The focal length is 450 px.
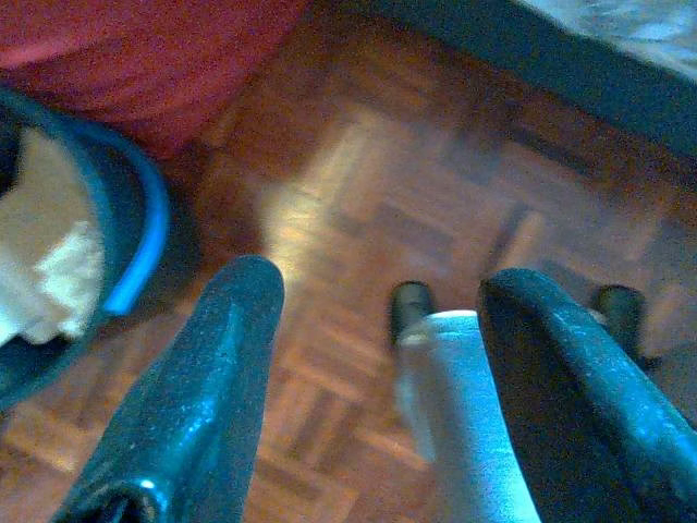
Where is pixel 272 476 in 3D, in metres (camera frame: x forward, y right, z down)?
(0.671, -0.118, 0.330)

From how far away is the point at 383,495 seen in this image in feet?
2.162

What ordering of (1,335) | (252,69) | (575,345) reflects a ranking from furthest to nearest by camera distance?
1. (252,69)
2. (1,335)
3. (575,345)

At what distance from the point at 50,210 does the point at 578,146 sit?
0.690m

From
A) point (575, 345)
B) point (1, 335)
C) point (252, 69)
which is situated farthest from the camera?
point (252, 69)

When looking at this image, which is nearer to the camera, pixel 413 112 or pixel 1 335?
pixel 1 335

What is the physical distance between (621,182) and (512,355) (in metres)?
0.652

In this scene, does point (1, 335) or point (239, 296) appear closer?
point (239, 296)

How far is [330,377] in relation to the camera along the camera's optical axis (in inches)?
25.70

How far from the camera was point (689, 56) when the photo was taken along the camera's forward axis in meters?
0.407

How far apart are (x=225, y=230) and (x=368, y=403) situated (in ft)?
1.088

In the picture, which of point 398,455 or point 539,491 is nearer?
point 539,491

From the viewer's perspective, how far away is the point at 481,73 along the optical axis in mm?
616

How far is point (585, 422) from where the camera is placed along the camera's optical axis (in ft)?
0.198

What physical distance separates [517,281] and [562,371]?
0.086 feet

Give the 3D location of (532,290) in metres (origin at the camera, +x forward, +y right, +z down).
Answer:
(0.084, 0.035, 0.006)

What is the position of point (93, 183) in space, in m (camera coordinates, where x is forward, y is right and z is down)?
(0.355, -0.209, -0.063)

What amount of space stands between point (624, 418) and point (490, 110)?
2.070ft

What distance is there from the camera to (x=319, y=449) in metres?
0.661

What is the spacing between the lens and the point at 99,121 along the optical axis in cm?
45.6

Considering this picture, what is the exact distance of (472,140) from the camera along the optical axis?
0.624 metres

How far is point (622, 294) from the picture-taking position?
618 mm

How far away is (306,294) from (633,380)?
59.8 centimetres
